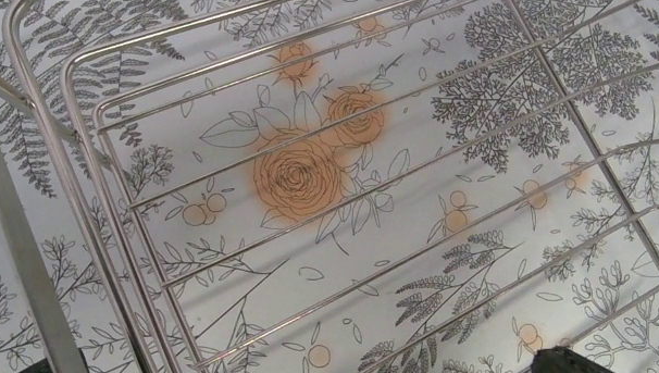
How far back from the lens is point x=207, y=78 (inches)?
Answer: roughly 8.3 in
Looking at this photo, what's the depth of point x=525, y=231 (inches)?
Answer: roughly 9.2 in
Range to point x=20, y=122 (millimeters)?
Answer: roughly 183 mm
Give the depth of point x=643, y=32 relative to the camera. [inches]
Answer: roughly 11.4 in
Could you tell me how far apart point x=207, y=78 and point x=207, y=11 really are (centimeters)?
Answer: roughly 3.5 cm
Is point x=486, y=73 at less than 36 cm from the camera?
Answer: yes
